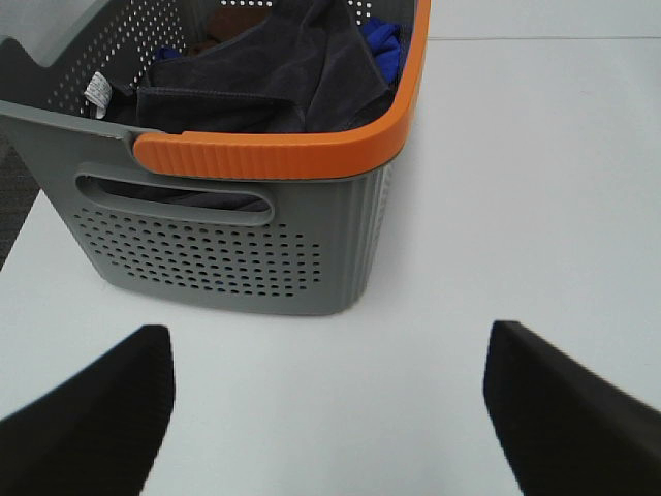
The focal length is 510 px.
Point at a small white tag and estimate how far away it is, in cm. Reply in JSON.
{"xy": [98, 92], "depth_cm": 40.8}
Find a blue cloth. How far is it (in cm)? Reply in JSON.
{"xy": [384, 47], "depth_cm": 51.5}
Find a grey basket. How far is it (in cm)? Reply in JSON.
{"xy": [239, 259], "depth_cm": 34.8}
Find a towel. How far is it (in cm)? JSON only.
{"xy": [270, 72], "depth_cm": 53.8}
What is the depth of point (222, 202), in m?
0.323
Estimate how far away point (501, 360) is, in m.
0.112
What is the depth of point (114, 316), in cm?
41.3
